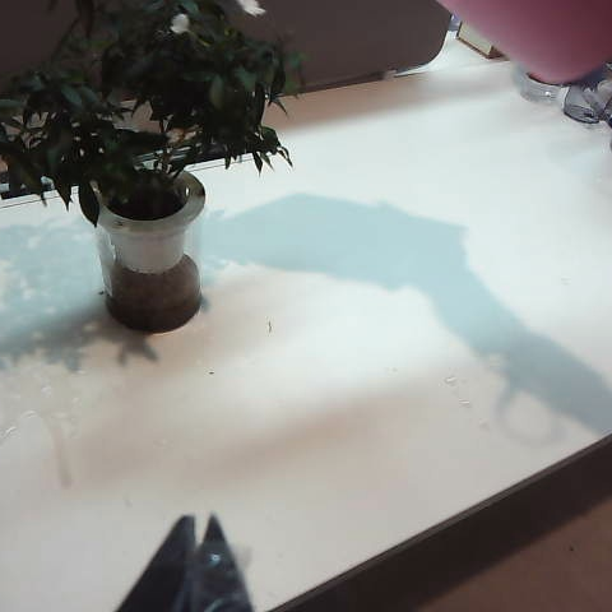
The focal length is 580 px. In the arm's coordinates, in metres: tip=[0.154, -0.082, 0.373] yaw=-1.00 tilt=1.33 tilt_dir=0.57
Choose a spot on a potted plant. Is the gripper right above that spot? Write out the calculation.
Potted plant: at (166, 66)
Where the gripper would land: below the image
Offset right in the image ≈ -0.060 m
Offset up in the image ≈ 0.382 m
Image right, in the arm's axes = (cos(yaw), sin(yaw)) = (cos(-1.00), sin(-1.00)) = (0.540, -0.841)
Image up, in the arm's axes = (-sin(yaw), cos(yaw)) = (0.841, 0.540)
Move = offset right * image right + offset up * image up = -0.060 * (0.540, -0.841) + 0.382 * (0.841, 0.540) = (0.289, 0.257) m
New position = tip + move = (0.154, -0.082) + (0.289, 0.257) = (0.443, 0.175) m
Distance to move = sqrt(0.289^2 + 0.257^2) = 0.387 m
Lined up (within 0.02 m)? 0.387 >= 0.02, so no
